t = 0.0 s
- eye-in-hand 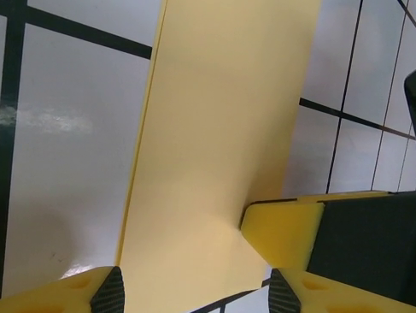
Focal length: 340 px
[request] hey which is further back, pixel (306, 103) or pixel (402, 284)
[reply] pixel (306, 103)
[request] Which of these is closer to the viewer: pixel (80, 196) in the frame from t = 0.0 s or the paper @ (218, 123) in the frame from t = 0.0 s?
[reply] pixel (80, 196) in the frame from t = 0.0 s
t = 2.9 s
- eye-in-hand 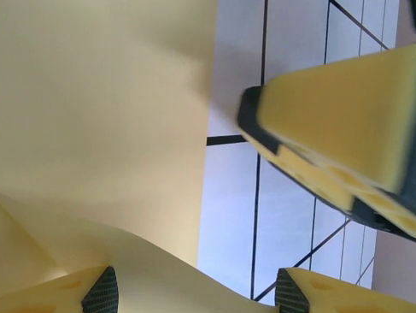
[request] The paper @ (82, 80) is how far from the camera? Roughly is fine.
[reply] 10cm
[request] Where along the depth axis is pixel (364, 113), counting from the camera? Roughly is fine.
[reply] 8cm
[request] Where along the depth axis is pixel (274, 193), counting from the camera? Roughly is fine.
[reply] 21cm
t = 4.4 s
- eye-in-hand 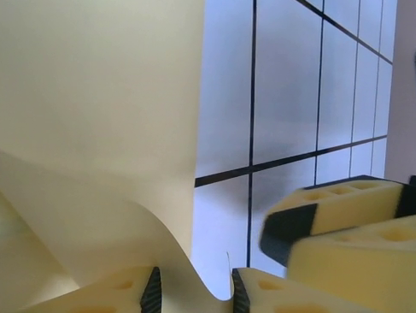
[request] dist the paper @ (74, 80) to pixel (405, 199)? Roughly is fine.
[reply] 14cm
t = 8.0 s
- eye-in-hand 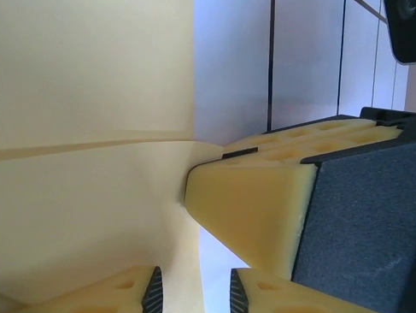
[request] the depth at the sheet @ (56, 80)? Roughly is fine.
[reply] 7cm
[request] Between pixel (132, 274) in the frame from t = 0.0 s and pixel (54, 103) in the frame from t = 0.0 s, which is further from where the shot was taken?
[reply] pixel (132, 274) in the frame from t = 0.0 s
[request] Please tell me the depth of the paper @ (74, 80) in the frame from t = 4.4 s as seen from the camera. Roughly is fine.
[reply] 9cm
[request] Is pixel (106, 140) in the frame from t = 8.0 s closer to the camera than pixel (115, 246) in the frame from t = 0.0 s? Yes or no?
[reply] yes
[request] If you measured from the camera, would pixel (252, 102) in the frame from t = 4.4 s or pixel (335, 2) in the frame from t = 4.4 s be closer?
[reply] pixel (252, 102) in the frame from t = 4.4 s
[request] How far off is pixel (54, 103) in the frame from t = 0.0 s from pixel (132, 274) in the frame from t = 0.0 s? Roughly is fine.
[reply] 6cm
